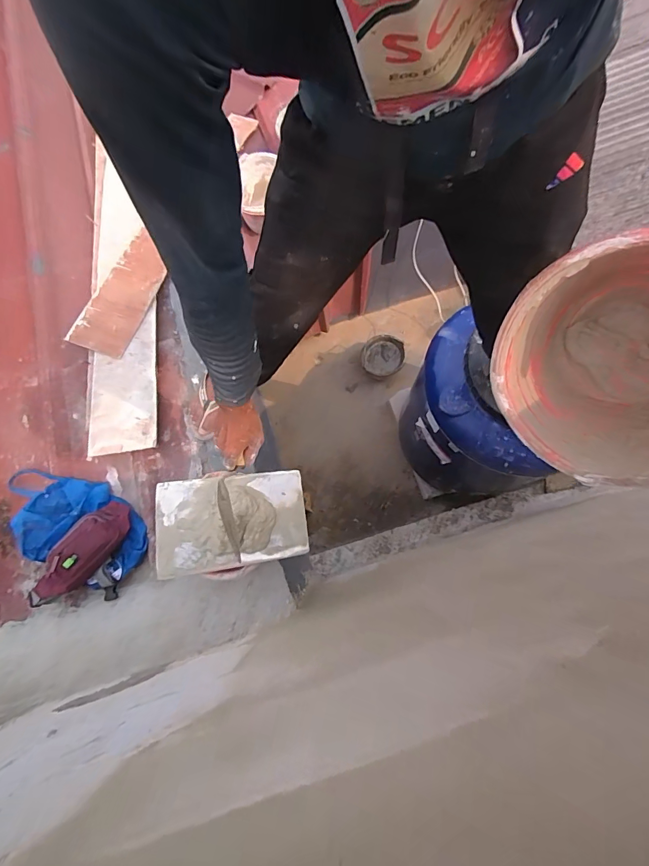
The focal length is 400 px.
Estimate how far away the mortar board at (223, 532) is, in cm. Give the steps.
Edge pixels: (154, 531), (305, 511)
Actual size ≈ 34.3 cm
Apparent size = sqrt((305 - 154)^2 + (531 - 511)^2) = 152 px
Distance from the camera = focal length * actual size / apparent size = 400 * 34.3 / 152 = 90.3 cm
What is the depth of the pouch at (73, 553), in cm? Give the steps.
Edge pixels: (126, 504), (30, 607)
Actual size ≈ 36.5 cm
Apparent size = sqrt((126 - 30)^2 + (607 - 504)^2) = 141 px
Distance from the camera = focal length * actual size / apparent size = 400 * 36.5 / 141 = 103.5 cm
